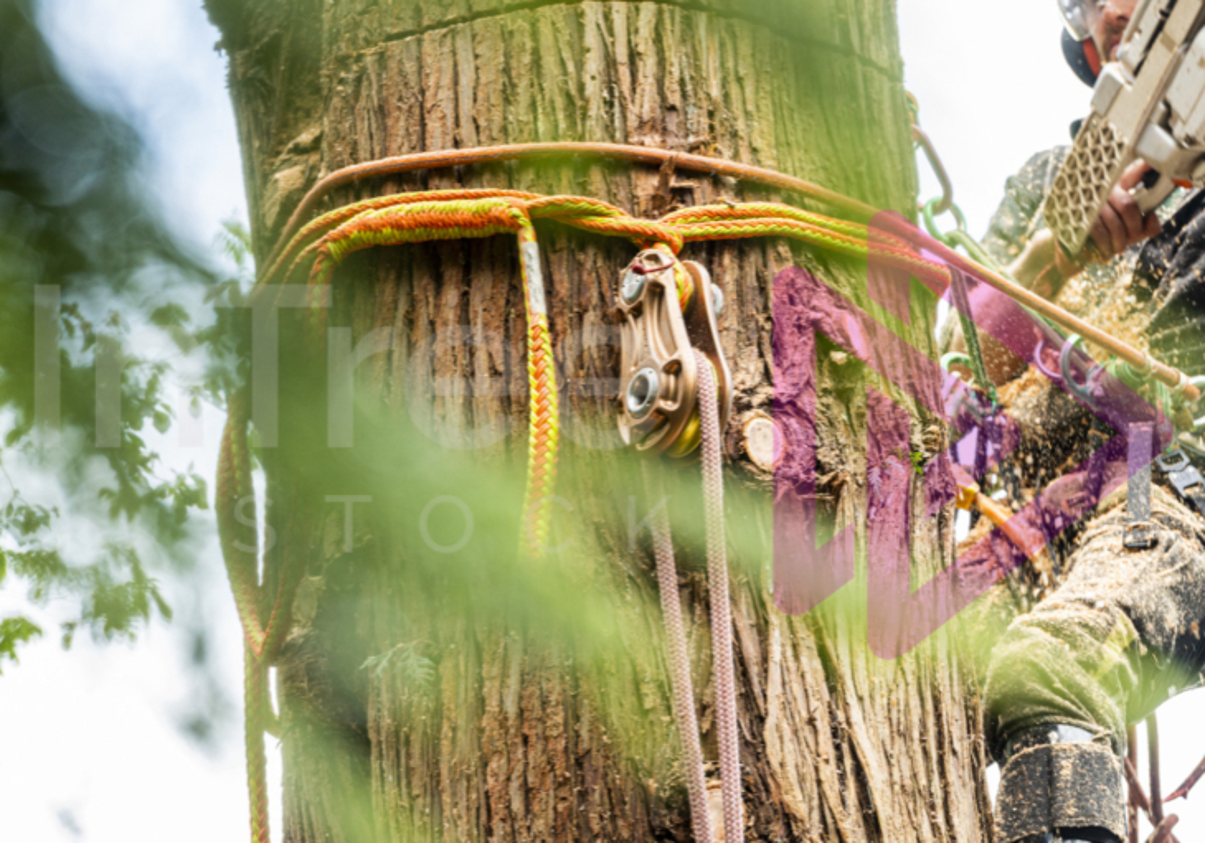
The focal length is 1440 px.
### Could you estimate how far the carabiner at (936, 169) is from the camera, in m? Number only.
1.665

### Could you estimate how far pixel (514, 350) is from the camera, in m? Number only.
1.421

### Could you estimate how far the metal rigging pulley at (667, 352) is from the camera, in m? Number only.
1.361

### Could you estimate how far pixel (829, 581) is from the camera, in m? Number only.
1.412

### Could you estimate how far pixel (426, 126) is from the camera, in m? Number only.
1.462

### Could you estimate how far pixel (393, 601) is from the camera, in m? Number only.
1.426

